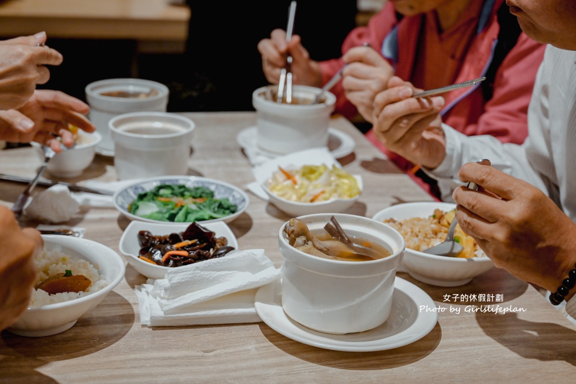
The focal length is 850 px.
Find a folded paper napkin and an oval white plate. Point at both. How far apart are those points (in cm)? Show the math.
Folded paper napkin: at (208, 291), depth ≈ 77.0 cm
Oval white plate: at (358, 342), depth ≈ 73.9 cm
Gap in the image plane ≈ 14.1 cm
Depth gap = 77.0 - 73.9 = 3.1 cm
Total distance = √(gap in the image plane² + depth gap²) = √(14.1² + 3.1²) = 14.4 cm
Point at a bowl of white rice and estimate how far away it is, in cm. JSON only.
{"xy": [428, 237], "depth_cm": 88.7}
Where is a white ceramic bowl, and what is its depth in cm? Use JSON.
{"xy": [188, 182], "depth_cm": 104.1}
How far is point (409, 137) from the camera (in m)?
1.057
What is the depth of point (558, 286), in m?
0.784
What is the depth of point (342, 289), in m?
0.728
